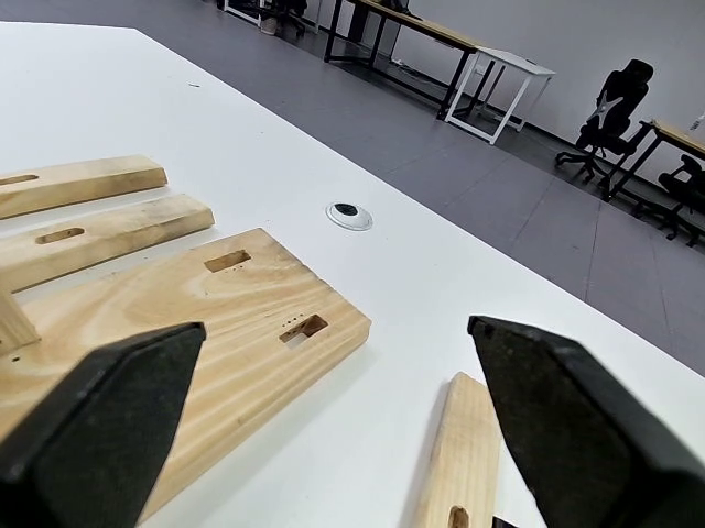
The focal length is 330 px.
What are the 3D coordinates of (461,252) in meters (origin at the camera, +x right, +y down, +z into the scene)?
(0.132, -0.045, 0.389)

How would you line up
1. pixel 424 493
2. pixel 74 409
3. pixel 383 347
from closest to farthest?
pixel 74 409, pixel 424 493, pixel 383 347

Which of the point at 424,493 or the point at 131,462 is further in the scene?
the point at 424,493

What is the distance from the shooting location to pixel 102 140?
0.358 metres

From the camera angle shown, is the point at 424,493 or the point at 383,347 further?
the point at 383,347

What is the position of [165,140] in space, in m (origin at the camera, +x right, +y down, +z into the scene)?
(-0.210, -0.174, 0.386)

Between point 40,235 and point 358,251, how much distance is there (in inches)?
9.89

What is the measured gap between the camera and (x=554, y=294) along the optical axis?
0.380 m

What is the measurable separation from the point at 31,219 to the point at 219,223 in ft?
0.457

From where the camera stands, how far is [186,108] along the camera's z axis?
1.471 ft

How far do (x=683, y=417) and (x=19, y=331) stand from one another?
502 mm

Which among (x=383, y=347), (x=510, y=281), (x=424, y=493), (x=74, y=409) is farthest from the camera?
(x=510, y=281)

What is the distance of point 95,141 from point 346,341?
35.2cm

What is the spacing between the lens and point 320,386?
0.752 feet

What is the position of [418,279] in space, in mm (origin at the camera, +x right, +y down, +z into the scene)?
(71, -11, 338)

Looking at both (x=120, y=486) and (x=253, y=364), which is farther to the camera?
(x=253, y=364)

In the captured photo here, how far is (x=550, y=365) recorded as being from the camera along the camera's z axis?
6.6 cm

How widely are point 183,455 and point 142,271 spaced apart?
0.125m

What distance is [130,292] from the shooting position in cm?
20.6

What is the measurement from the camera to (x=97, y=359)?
64 millimetres

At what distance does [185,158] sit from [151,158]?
3.3 centimetres

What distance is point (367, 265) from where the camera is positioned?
1.090 ft

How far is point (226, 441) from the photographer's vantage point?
0.554ft
